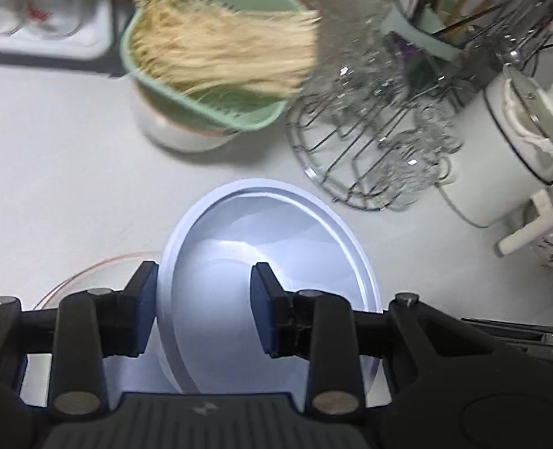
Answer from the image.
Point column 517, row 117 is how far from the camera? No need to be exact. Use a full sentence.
Point column 517, row 117 lies at roughly 48 cm from the camera.
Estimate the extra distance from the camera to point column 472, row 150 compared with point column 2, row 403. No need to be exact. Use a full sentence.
Along the optical axis, point column 472, row 150 is offset behind point column 2, row 403 by 48 cm.
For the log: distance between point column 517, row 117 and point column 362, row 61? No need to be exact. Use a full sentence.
distance from point column 517, row 117 to point column 362, row 61 is roughly 22 cm
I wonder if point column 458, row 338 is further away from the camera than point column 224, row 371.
no
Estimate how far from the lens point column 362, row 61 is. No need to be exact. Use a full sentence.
The range from the camera to point column 362, row 61 is 44 cm.
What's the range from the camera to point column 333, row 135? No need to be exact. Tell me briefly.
Point column 333, row 135 is at a depth of 52 cm.
